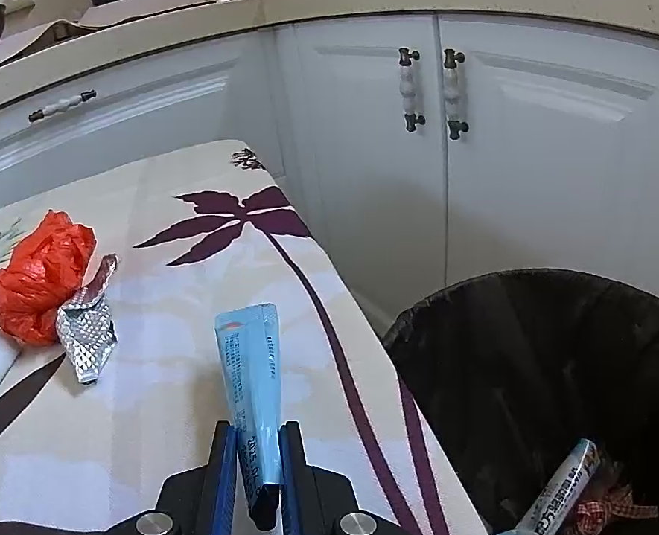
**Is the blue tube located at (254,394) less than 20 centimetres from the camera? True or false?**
True.

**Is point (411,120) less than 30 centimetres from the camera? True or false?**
False.

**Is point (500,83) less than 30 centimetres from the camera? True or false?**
False.

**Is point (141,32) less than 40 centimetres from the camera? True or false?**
False.

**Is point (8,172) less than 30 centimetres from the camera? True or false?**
False.

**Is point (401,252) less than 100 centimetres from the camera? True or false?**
True.

